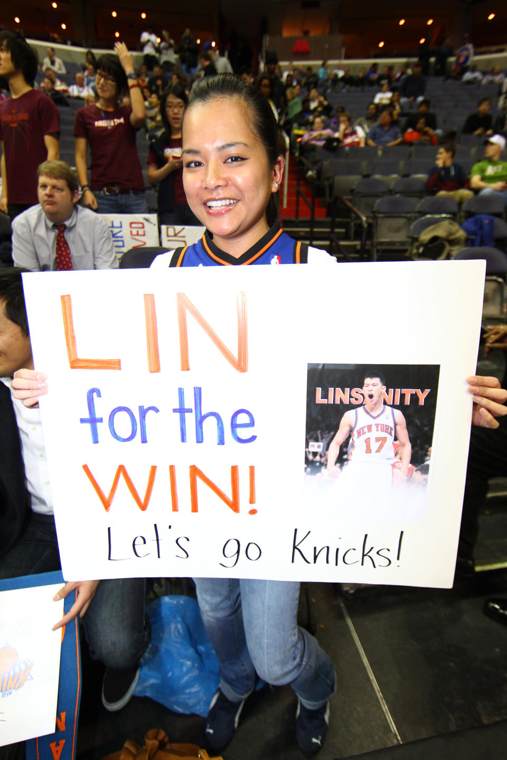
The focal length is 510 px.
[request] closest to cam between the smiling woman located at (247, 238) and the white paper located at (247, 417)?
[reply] the white paper
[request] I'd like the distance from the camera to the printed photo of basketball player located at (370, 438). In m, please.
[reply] around 0.881 m
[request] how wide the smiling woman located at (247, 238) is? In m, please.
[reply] around 0.375 m
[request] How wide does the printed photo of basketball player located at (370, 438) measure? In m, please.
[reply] around 0.215 m
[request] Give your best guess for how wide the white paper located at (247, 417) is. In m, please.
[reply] around 0.750 m
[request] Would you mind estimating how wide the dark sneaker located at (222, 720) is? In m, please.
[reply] around 0.078 m
